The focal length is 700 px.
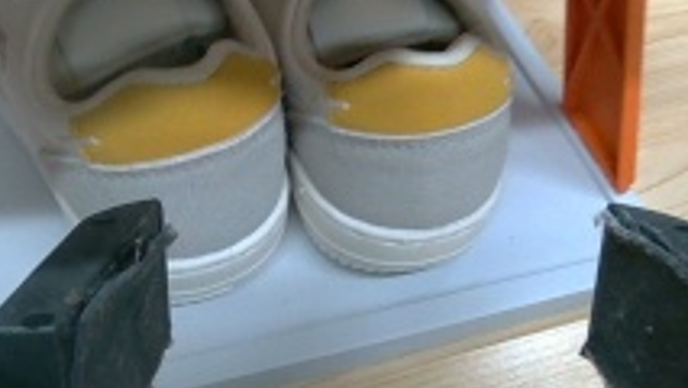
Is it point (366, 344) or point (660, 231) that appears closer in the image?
point (660, 231)

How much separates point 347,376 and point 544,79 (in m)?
0.136

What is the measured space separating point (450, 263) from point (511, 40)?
10.8 centimetres

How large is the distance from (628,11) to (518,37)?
0.063m

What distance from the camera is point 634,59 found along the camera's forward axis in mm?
220

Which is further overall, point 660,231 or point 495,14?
point 495,14

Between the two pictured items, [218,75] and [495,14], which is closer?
[218,75]

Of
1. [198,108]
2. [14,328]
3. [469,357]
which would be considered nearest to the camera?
[14,328]

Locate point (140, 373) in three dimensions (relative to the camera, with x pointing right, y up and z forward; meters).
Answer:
(-0.023, -0.021, 0.079)

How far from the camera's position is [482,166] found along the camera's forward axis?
17.9 centimetres

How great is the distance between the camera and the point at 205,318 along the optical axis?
0.618 feet

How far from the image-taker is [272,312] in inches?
7.56

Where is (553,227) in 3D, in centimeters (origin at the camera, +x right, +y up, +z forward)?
(6.5, -1.1, 22.2)

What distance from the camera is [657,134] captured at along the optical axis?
27.1 cm

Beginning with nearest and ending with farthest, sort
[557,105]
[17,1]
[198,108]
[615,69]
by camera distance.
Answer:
[198,108] < [17,1] < [615,69] < [557,105]

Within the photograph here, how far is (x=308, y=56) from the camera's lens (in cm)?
17.3

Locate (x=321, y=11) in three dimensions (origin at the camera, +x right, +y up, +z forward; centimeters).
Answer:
(-0.6, 4.7, 18.2)

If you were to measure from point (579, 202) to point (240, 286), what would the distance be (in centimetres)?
11.3

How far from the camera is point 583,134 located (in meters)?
0.243

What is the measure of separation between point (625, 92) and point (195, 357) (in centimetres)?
15.2

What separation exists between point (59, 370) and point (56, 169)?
11.6cm

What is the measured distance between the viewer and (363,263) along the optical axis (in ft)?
0.634

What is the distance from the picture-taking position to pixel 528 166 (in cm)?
23.6
